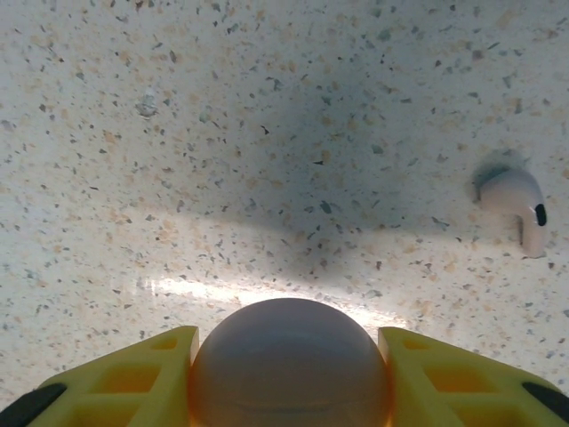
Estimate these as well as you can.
[request] If I'm looking through this camera, how far away is the surface at x=342, y=36? Round it. Tell me briefly.
[reply] The surface at x=342, y=36 sits about 4 in away.
[request] Could you estimate how far the surface at x=329, y=28 is from the camera? Round it. Tell me briefly.
[reply] Somewhere near 4 in.
[request] What's the distance to the surface at x=356, y=148 from the camera position? Round it. Tell me briefly.
[reply] Its depth is about 5 in.
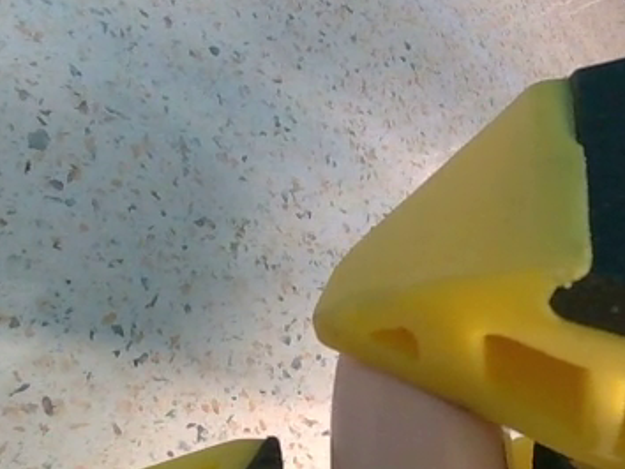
[request] If I'm looking through this camera, how far away is the surface at x=369, y=275? Round it. Tell me briefly.
[reply] The surface at x=369, y=275 sits about 3 in away.
[request] Could you estimate how far the surface at x=258, y=150 is from the camera? Round it. Tell me briefly.
[reply] Somewhere near 8 in.
[request] What's the distance to the surface at x=292, y=154 from the camera position? Round it. Tell me briefly.
[reply] Its depth is about 8 in.
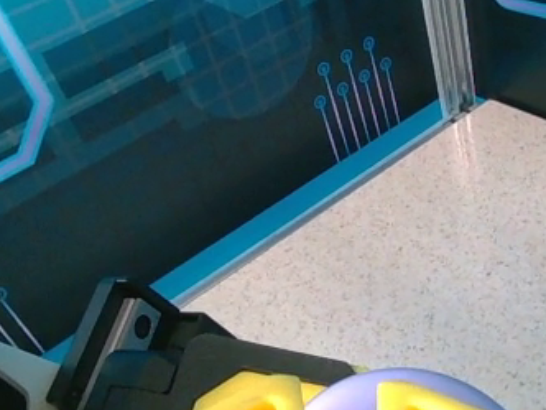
[request] If I'm looking through this camera, how far away is the surface at x=384, y=175? Round it. Tell me briefly.
[reply] The surface at x=384, y=175 sits about 32 in away.
[request] Could you estimate how far the surface at x=377, y=20 is from the camera? Round it. Tell me briefly.
[reply] Somewhere near 32 in.
[request] What's the distance to the surface at x=124, y=175 from the camera position? Round it. Tell me briefly.
[reply] Its depth is about 28 in.
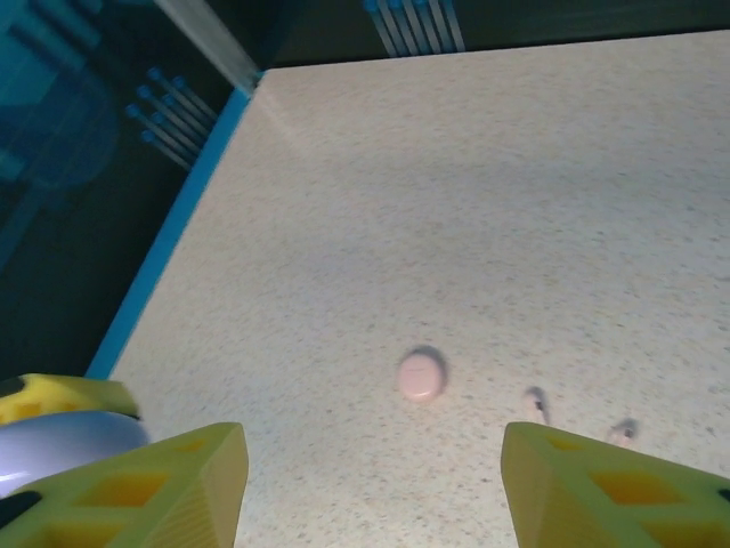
[request] If I'm looking through this camera, how far away is the surface at x=335, y=403? Round it. Tell me briefly.
[reply] The surface at x=335, y=403 sits about 19 in away.
[request] Could you estimate how far the surface at x=199, y=354 is from the camera? Round it. Tell me briefly.
[reply] Somewhere near 24 in.
[request] What's the distance to the surface at x=379, y=110 from the camera position? Round it. Tell me briefly.
[reply] Its depth is about 25 in.
